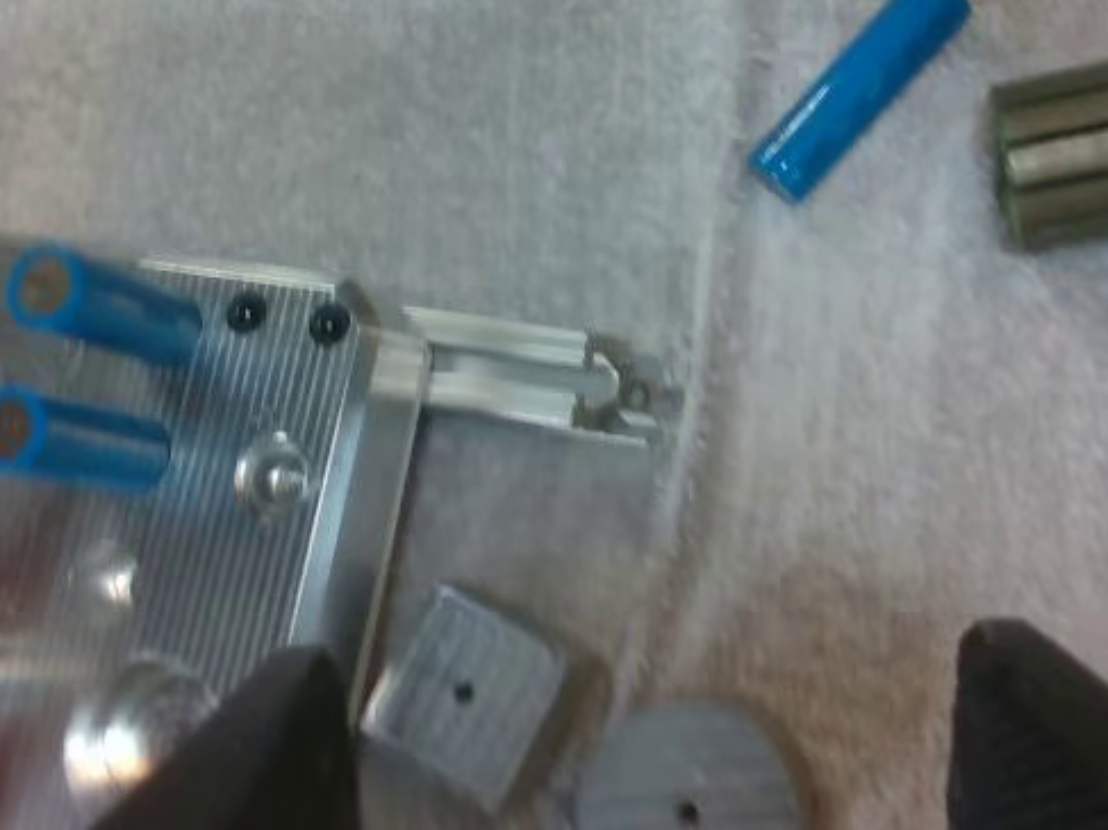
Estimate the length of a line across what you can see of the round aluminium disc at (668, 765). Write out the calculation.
Actual size: about 4.4 cm
Edge pixels: (588, 765), (786, 765)
Apparent size = 786 - 588 = 198 px
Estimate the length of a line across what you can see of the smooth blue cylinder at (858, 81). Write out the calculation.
Actual size: about 1.6 cm
Edge pixels: (836, 61), (885, 105)
Apparent size = sqrt((885 - 836)^2 + (105 - 61)^2) = 66 px
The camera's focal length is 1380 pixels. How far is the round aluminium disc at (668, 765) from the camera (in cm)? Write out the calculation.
Depth = focal length * actual size / apparent size = 1380 * 4.4 / 198 = 30.7 cm
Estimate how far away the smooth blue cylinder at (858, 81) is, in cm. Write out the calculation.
Depth = focal length * actual size / apparent size = 1380 * 1.6 / 66 = 33.5 cm
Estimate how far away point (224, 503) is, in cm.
32.0
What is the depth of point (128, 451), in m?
0.313
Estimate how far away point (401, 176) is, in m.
0.390
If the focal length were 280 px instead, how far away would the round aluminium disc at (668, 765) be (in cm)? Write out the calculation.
Depth = focal length * actual size / apparent size = 280 * 4.4 / 198 = 6.2 cm
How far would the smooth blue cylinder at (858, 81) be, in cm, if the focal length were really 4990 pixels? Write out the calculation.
Depth = focal length * actual size / apparent size = 4990 * 1.6 / 66 = 121.0 cm
